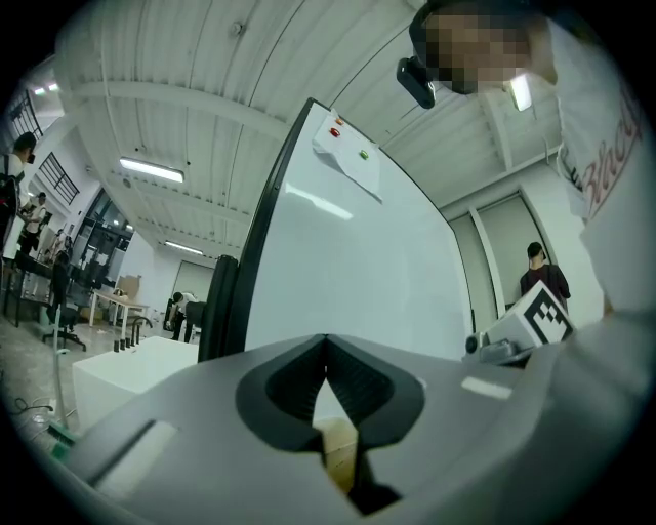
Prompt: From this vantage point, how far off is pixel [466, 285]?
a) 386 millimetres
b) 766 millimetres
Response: b)

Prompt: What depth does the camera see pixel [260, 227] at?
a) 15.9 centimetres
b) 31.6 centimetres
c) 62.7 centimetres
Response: a)

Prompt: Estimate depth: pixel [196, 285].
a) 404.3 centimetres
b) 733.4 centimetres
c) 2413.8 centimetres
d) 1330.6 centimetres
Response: a)

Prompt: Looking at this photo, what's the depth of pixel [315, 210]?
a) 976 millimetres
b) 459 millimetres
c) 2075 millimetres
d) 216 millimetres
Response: d)

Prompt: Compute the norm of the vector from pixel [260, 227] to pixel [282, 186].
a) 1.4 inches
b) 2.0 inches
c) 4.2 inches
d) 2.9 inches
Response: d)

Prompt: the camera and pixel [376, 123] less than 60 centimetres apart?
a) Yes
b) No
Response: b)

